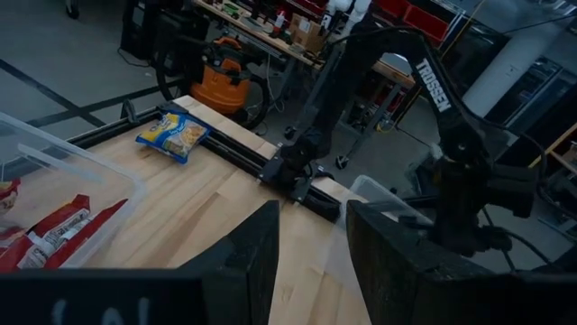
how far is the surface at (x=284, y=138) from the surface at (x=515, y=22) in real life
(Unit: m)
Close to 3.88 m.
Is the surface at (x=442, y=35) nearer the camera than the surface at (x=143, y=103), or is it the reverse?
The surface at (x=143, y=103) is nearer.
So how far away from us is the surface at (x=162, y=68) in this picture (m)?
The camera is 2.35 m from the surface at (x=162, y=68).
